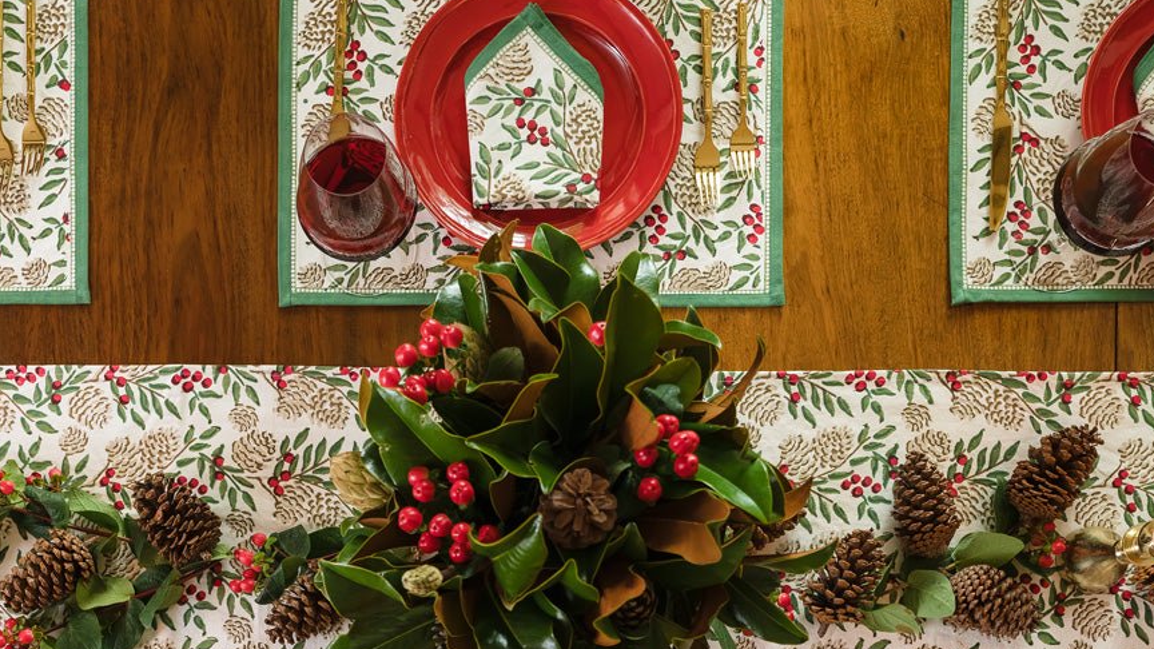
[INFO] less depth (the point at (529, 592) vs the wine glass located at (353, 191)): the point at (529, 592)
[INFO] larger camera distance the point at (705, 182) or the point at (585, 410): the point at (705, 182)
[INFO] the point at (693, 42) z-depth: 1.34 meters
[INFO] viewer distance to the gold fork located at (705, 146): 1.33 meters
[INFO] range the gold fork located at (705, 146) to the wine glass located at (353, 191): 0.35 meters
